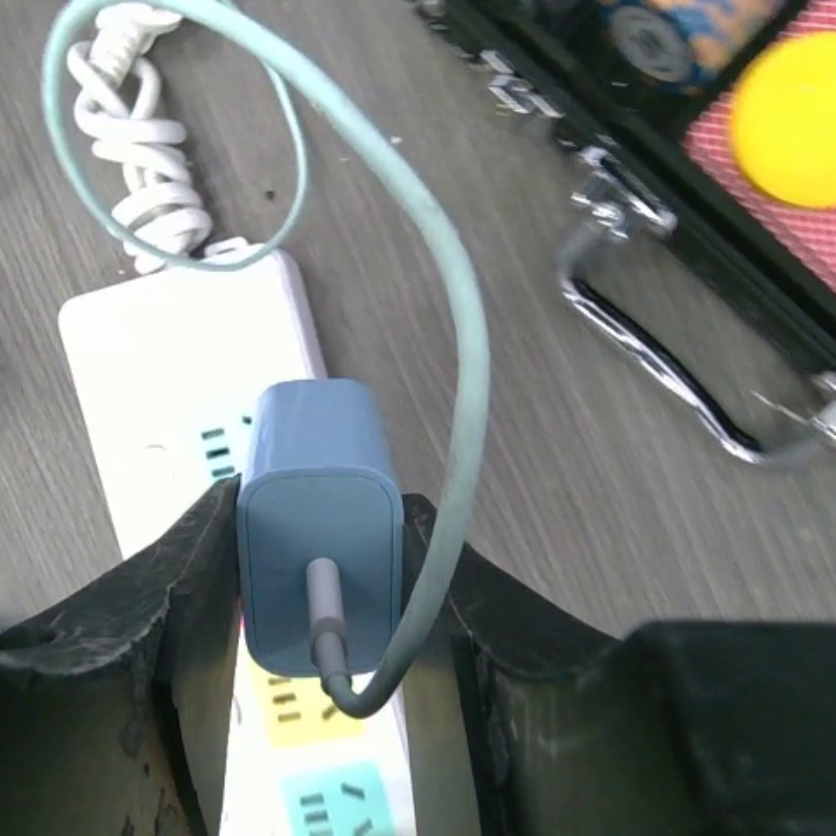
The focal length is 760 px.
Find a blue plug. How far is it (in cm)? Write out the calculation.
Location: (319, 505)
Endpoints: (237, 526), (401, 526)
Span in the image = 401 - 237 = 164 px
Real span ≈ 2.6 cm
Distance from the camera = focal length · real span / span in the image = 760 · 2.6 / 164 = 12.0 cm
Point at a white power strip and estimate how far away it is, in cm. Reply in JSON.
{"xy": [187, 340], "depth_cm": 23.9}
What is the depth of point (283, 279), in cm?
23.4
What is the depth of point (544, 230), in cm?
25.3
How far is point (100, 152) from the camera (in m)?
0.243
